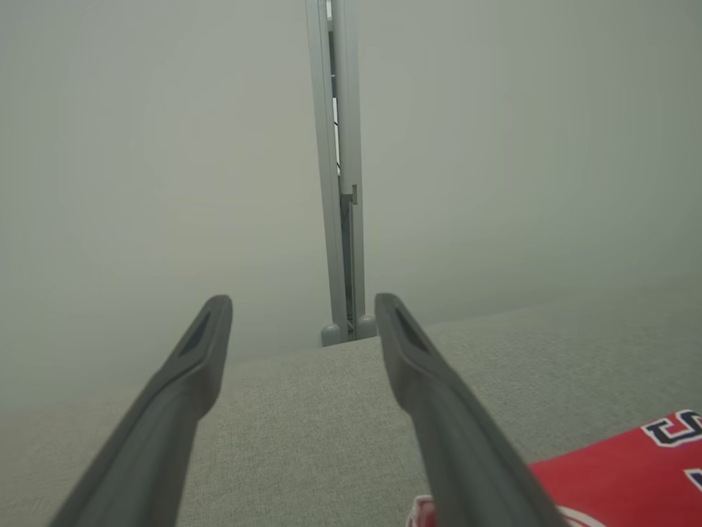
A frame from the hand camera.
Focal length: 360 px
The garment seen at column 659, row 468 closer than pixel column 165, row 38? yes
